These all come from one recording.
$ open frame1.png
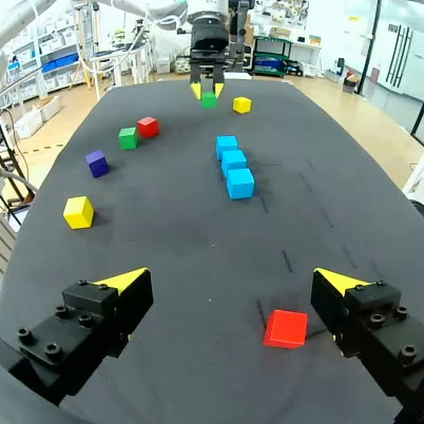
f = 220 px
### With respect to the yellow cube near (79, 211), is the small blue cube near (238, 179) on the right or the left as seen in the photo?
right

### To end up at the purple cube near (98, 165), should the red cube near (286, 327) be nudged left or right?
left

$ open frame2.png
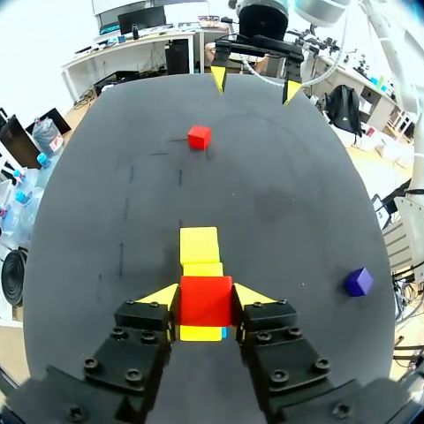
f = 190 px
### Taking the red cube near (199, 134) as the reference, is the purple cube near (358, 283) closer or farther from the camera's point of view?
closer

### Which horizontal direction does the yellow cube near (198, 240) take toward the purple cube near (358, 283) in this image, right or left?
right

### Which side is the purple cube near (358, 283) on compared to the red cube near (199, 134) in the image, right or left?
right

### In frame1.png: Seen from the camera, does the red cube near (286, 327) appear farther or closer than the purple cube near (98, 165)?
closer

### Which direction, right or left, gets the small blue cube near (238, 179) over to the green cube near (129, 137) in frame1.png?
left

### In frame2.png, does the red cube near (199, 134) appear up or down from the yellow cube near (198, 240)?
up

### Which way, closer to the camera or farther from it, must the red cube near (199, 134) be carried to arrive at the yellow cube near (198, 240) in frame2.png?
closer

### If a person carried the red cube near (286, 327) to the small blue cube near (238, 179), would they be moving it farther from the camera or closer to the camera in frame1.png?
farther

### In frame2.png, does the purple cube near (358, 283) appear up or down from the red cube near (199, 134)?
down

